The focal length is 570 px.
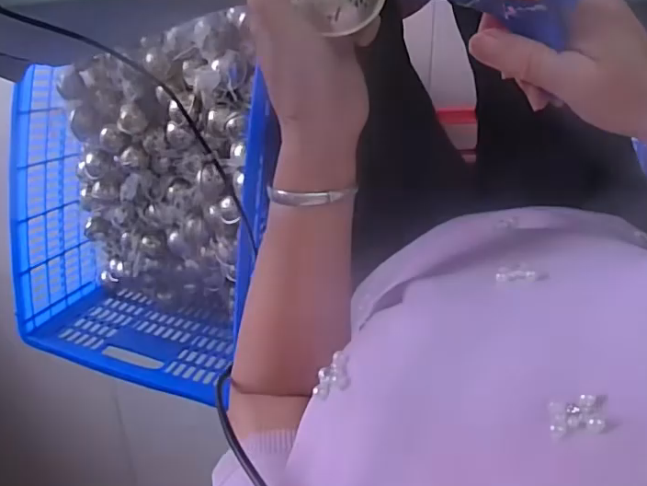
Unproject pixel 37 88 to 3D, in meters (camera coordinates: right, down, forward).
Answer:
(-0.508, -0.235, 0.865)

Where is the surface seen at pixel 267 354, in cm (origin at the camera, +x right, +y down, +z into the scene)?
(-3.9, 7.4, 37.3)

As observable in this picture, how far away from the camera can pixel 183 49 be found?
829 millimetres

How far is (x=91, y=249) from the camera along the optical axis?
1159 millimetres

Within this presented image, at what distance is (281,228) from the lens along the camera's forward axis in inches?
13.93

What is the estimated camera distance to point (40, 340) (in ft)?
3.171

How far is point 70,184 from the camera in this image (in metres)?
1.039

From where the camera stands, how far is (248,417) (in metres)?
0.364

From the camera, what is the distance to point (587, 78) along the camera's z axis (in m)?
0.240

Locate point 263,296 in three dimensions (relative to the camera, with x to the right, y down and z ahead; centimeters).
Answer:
(-4.0, 3.5, 37.0)

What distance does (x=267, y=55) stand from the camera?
11.88 inches

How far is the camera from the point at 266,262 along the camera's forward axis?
365mm
